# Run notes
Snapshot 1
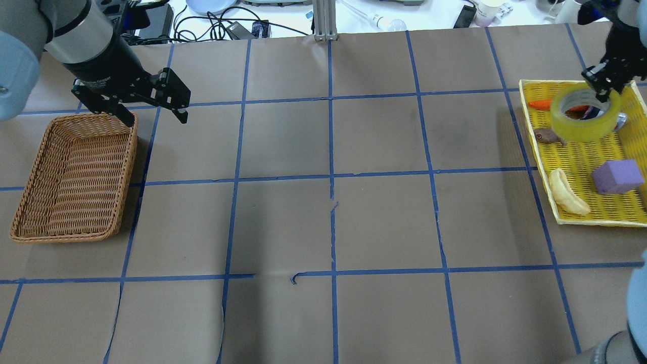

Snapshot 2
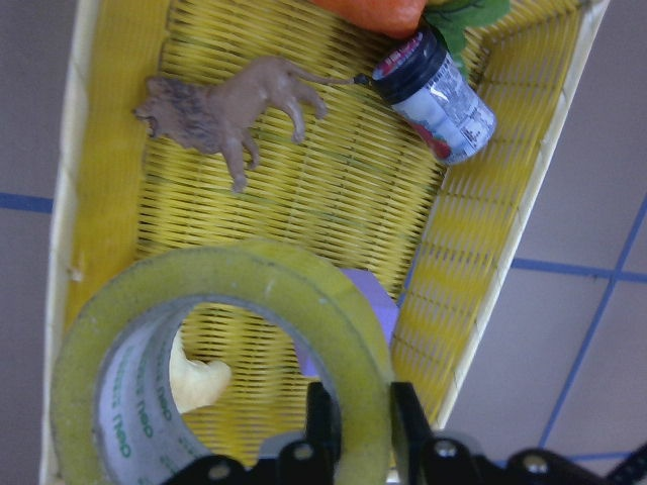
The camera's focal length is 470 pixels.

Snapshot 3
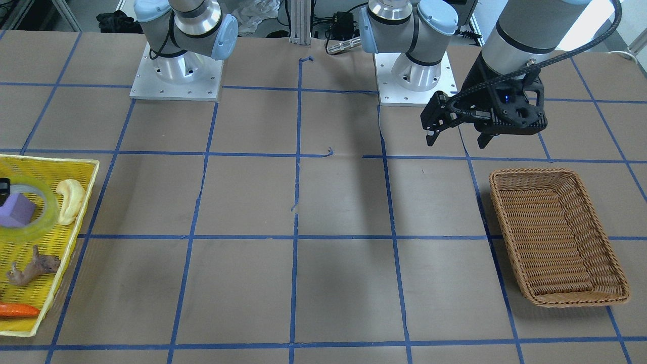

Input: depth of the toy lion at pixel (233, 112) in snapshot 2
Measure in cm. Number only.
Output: 27.9
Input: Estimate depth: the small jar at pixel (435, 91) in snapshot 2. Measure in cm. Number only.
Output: 29.5
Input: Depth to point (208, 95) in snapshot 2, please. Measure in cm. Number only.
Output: 27.6
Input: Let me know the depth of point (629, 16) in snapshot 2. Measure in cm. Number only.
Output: 37.4
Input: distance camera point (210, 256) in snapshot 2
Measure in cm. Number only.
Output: 14.7
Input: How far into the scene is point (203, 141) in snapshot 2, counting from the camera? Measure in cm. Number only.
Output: 28.4
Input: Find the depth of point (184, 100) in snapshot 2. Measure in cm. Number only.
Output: 27.7
